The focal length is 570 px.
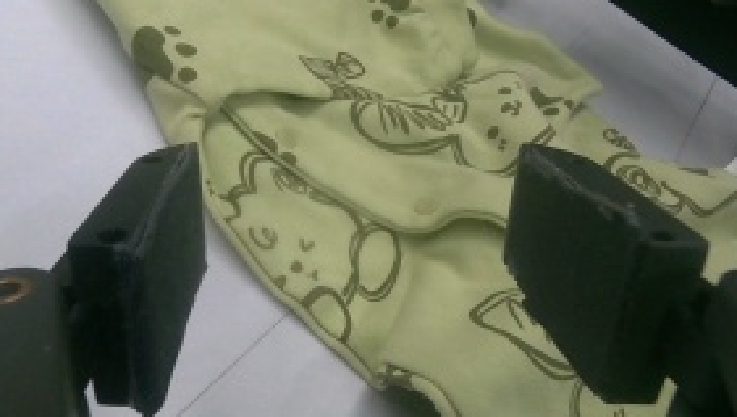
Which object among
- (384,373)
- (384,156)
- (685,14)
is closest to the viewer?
(384,373)

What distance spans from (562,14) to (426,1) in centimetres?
15.9

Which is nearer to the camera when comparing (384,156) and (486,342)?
(486,342)

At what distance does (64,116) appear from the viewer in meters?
0.20

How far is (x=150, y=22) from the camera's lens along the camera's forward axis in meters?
0.21

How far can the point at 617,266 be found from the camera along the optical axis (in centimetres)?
8.7

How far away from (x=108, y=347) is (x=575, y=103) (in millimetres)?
296

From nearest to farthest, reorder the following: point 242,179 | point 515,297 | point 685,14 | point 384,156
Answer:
point 515,297
point 242,179
point 384,156
point 685,14

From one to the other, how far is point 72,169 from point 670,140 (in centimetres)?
33.4

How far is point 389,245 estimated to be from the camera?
0.21 m

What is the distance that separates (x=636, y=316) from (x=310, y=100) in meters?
0.17

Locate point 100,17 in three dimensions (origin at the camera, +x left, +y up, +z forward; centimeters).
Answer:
(11.3, 8.1, 23.5)

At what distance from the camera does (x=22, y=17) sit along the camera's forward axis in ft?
0.71

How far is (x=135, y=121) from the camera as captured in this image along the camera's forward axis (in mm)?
209

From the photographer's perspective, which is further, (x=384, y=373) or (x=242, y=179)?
(x=242, y=179)

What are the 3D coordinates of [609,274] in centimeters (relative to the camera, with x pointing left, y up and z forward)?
(-3.6, -1.0, 8.9)

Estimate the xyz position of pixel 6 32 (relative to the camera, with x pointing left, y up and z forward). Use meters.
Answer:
(0.138, 0.067, 0.209)

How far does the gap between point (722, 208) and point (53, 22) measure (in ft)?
0.99

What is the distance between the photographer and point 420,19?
0.961 ft

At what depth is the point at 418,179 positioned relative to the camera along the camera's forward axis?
0.23 metres

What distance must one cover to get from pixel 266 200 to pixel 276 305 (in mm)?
39

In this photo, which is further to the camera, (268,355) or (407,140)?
(407,140)

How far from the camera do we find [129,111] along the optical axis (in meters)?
0.21
